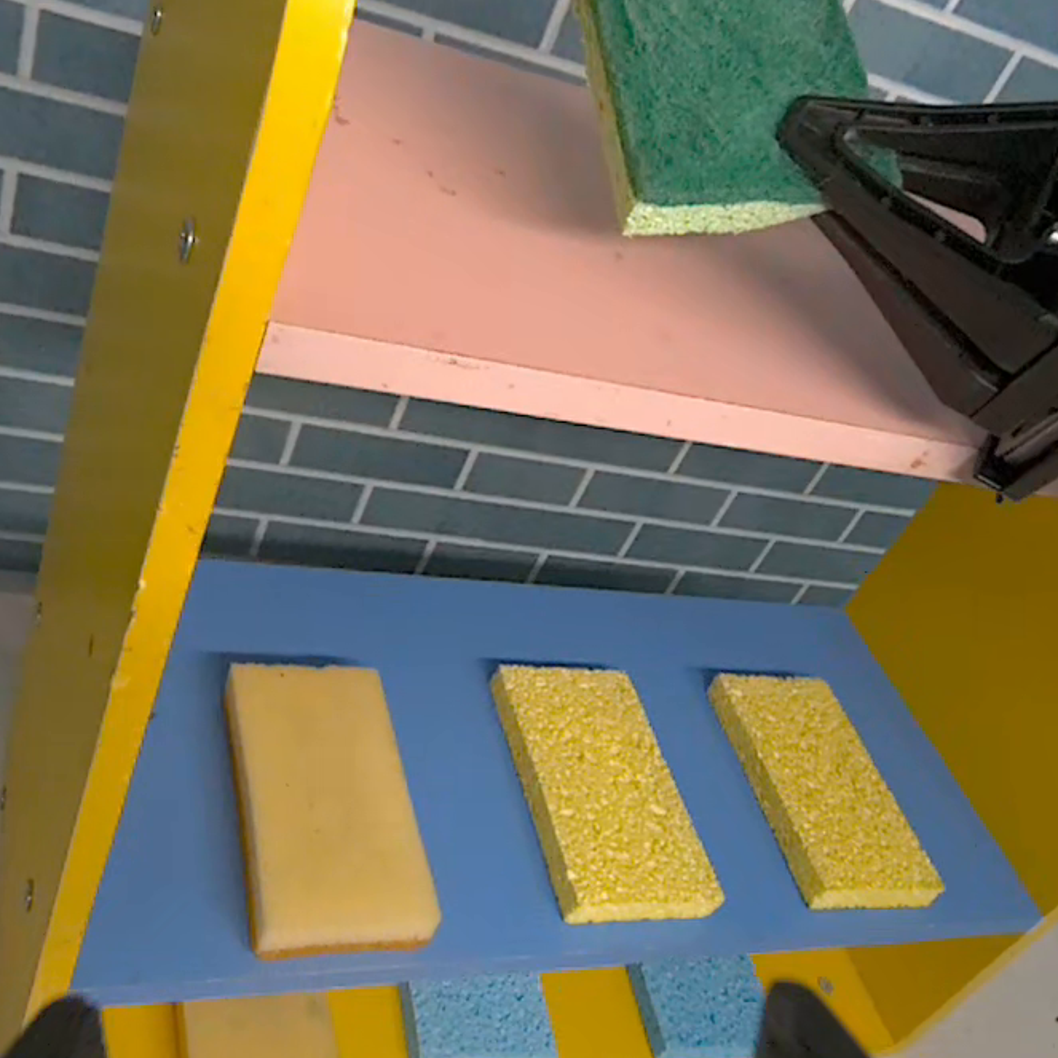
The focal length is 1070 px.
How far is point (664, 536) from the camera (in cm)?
82.6
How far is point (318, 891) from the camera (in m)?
0.409
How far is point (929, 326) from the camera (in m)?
0.249
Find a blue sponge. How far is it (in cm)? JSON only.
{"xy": [476, 1020], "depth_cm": 54.3}
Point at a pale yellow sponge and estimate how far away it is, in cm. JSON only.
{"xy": [624, 854], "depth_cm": 47.9}
